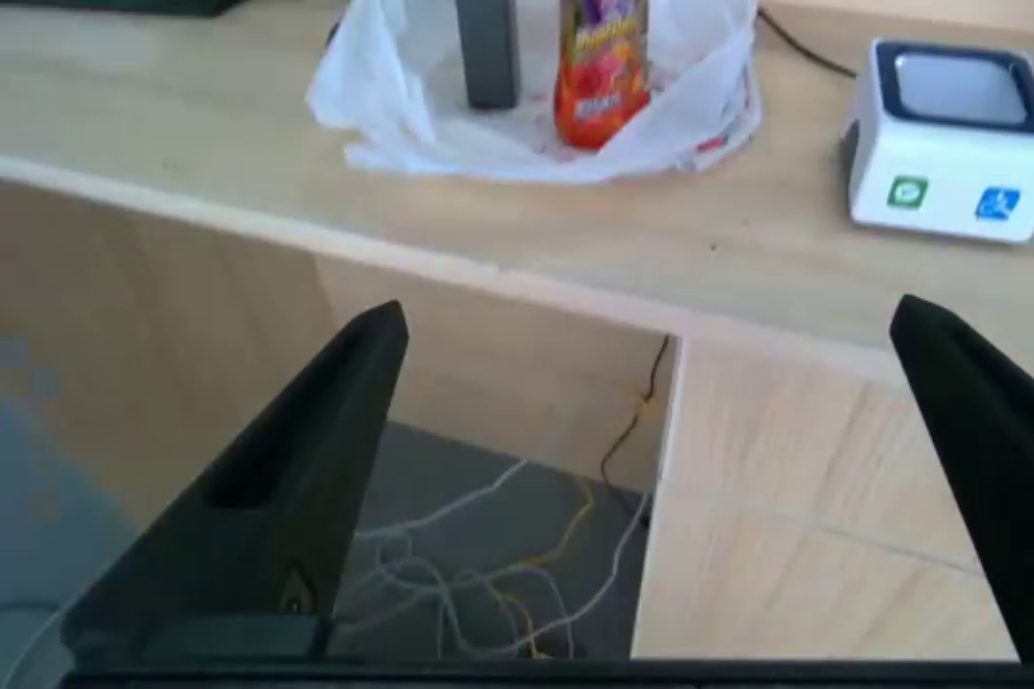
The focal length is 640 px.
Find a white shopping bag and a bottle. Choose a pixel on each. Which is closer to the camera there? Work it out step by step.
White shopping bag: pixel (387, 92), depth ~ 35.9 cm
Bottle: pixel (592, 115), depth ~ 40.3 cm
Compare the depths: 35.9 < 40.3
Closer: white shopping bag
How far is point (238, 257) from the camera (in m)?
1.008
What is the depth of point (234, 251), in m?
1.001
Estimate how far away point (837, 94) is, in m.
0.477
